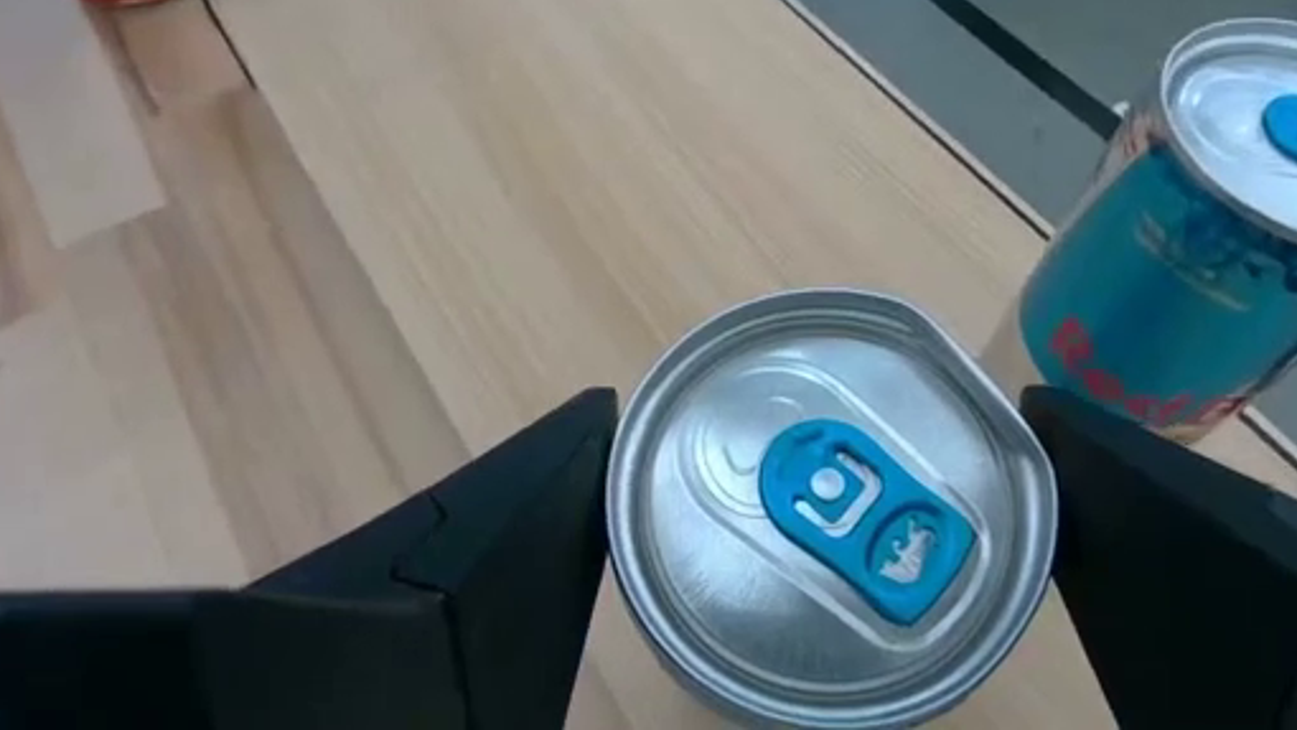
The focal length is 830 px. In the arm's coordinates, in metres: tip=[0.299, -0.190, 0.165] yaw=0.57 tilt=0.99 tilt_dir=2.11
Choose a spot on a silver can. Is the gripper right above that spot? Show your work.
Silver can: pixel (830, 507)
Where the gripper would land: (832, 415)
Error right in the image ≈ -0.002 m
Error up in the image ≈ -0.016 m
Image right, in the arm's axes = (cos(yaw), sin(yaw)) = (cos(0.57), sin(0.57)) = (0.842, 0.540)
Image up, in the arm's axes = (-sin(yaw), cos(yaw)) = (-0.540, 0.842)
Move = error right × image right + error up × image up = -0.002 × (0.842, 0.540) + (-0.016) × (-0.540, 0.842) = (0.007, -0.015) m
Target = tip + move = (0.299, -0.190) + (0.007, -0.015) = (0.306, -0.205) m
Distance to move = √(0.007² + (-0.015)²) = 0.017 m
Lined up (within 0.02 m)? 0.017 < 0.02, so yes
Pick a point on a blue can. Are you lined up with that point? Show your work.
Blue can: pixel (1255, 235)
Where the gripper would land: (832, 415)
Error right in the image ≈ 0.072 m
Error up in the image ≈ 0.034 m
Image right, in the arm's axes = (cos(yaw), sin(yaw)) = (cos(0.57), sin(0.57)) = (0.842, 0.540)
Image up, in the arm's axes = (-sin(yaw), cos(yaw)) = (-0.540, 0.842)
Move = error right × image right + error up × image up = 0.072 × (0.842, 0.540) + 0.034 × (-0.540, 0.842) = (0.042, 0.068) m
Target = tip + move = (0.299, -0.190) + (0.042, 0.068) = (0.341, -0.122) m
Distance to move = √(0.042² + 0.068²) = 0.080 m
Lined up (within 0.02 m)? 0.080 ≥ 0.02, so no
